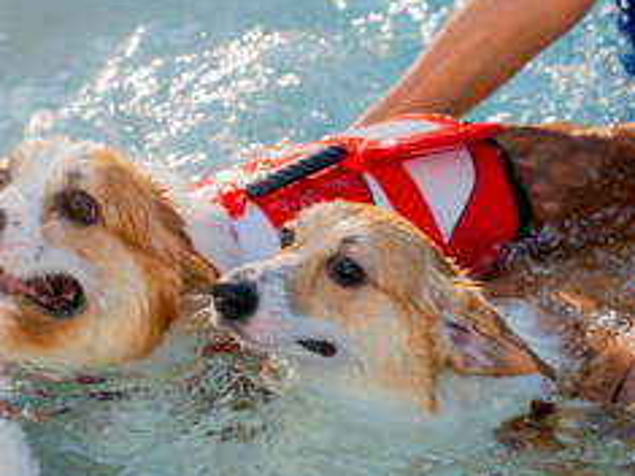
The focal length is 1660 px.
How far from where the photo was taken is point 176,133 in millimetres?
3916

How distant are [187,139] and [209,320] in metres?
1.13

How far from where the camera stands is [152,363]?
2930 millimetres

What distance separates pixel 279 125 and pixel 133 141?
36 cm

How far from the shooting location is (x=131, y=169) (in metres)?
2.85

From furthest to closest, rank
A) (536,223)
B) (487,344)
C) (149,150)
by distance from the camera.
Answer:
(149,150) > (536,223) > (487,344)

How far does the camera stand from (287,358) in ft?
9.15

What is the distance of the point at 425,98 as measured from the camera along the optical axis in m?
3.49

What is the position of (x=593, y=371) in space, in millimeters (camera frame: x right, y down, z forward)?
(443, 217, 2744)

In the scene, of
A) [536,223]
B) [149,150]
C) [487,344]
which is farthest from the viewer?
[149,150]

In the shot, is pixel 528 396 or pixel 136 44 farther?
pixel 136 44

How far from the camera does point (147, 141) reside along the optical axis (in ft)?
12.8

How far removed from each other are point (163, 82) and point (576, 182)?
1329mm

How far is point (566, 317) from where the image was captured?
2.81 meters

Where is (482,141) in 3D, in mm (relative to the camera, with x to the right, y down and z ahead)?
(298, -174, 3079)

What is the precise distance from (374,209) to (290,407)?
40 centimetres

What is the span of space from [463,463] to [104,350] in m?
0.65

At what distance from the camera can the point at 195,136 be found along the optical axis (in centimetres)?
391

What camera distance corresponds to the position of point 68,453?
2924mm

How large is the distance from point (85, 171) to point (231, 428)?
53 cm

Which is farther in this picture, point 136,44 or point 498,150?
point 136,44

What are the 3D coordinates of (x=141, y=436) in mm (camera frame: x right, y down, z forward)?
(-314, 356, 2964)
